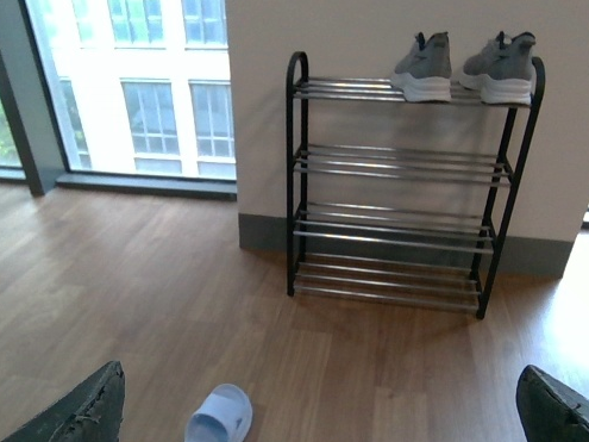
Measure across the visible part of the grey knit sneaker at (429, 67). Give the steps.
Physical span ≈ 10.3 cm
Opposite edges: (395, 67), (450, 67)
Apparent span = 450 − 395 = 55 px
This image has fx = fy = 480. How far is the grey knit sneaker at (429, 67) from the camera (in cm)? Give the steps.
Depth = focal length × physical span ÷ apparent span = 480 × 10.3 ÷ 55 = 89.9 cm
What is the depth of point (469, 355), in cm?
93.6
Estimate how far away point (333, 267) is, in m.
1.189
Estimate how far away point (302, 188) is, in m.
1.185
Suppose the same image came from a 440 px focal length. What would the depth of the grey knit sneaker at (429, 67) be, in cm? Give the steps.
Depth = focal length × physical span ÷ apparent span = 440 × 10.3 ÷ 55 = 82.4 cm
